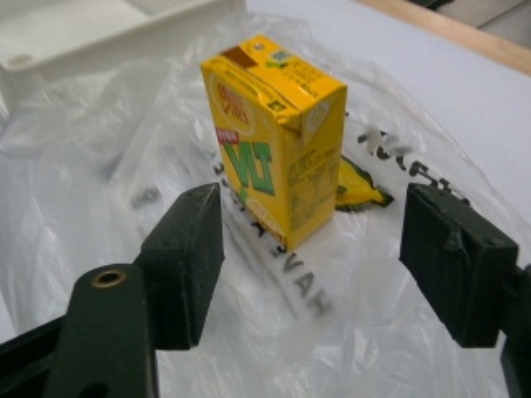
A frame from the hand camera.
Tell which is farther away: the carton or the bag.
Looks like the bag.
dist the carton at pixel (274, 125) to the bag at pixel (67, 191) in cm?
Straight line: 12.1 cm.
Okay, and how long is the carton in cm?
Maybe 11.6 cm.
